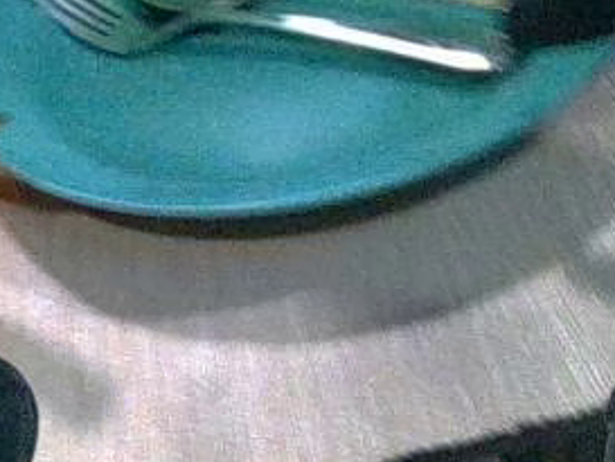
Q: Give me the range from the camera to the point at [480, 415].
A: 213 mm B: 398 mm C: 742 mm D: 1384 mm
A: A
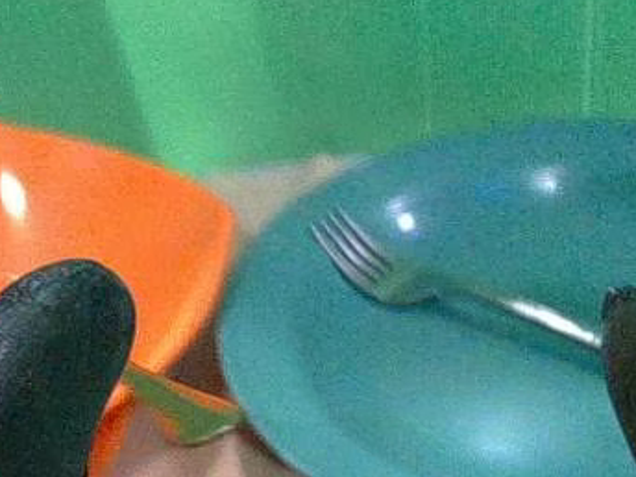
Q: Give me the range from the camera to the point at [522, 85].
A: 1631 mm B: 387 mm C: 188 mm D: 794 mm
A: B
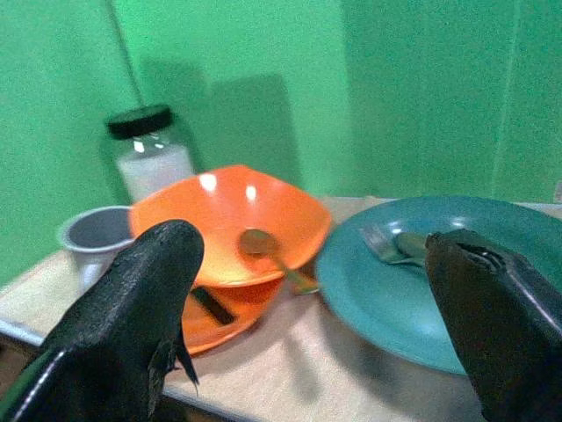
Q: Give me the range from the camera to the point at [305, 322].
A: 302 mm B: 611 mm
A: A
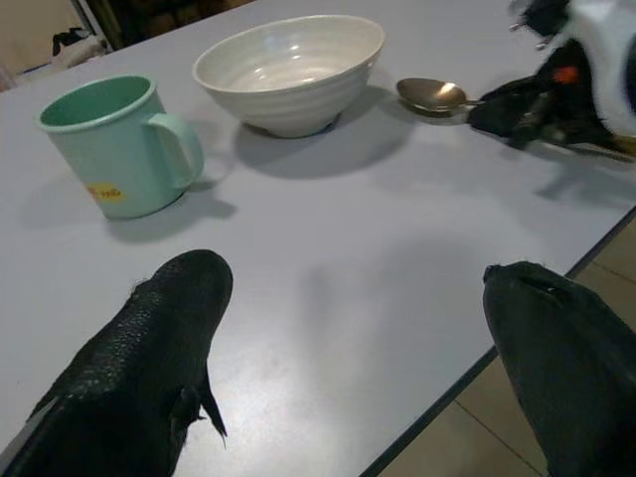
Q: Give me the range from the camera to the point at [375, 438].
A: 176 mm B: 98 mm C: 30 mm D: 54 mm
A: A
